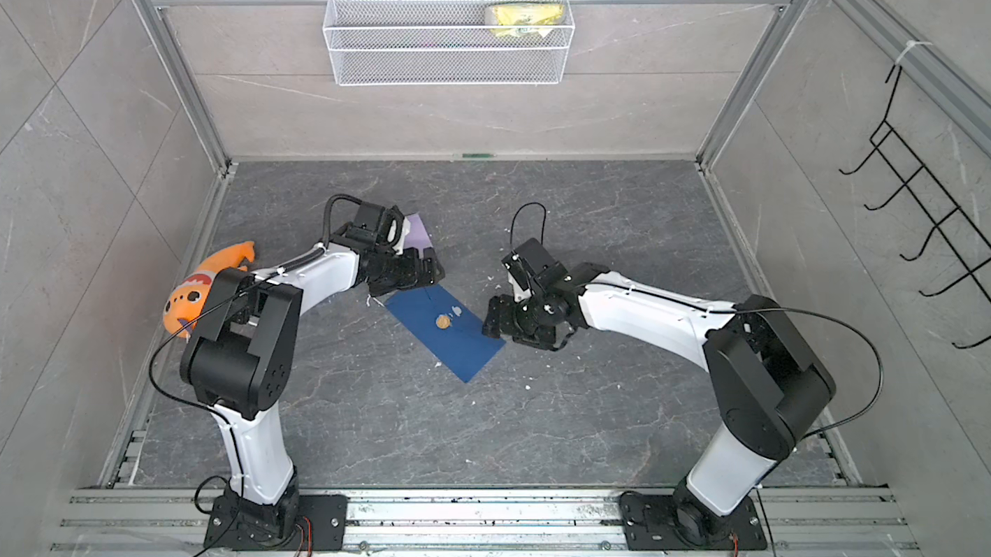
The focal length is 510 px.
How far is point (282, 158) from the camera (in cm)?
124.5
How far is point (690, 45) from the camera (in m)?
1.04
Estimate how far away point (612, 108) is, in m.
1.16
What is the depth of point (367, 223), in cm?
79.5
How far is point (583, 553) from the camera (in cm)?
73.3
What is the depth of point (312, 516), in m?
0.75
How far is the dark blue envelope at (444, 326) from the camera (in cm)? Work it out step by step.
Endpoints: (422, 348), (467, 303)
True size ≈ 12.1 cm
Size in the image = √((467 − 422)² + (348 − 303)²) = 64 px
Distance from the camera = focal length × true size / size in the image = 510 × 12.1 / 64 = 96.4 cm
